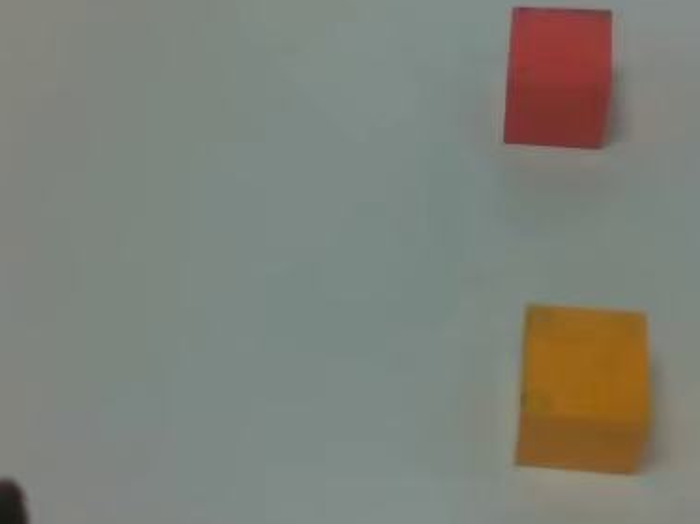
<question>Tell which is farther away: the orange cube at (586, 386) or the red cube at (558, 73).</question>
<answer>red cube</answer>
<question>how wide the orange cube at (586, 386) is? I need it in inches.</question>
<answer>1.6</answer>
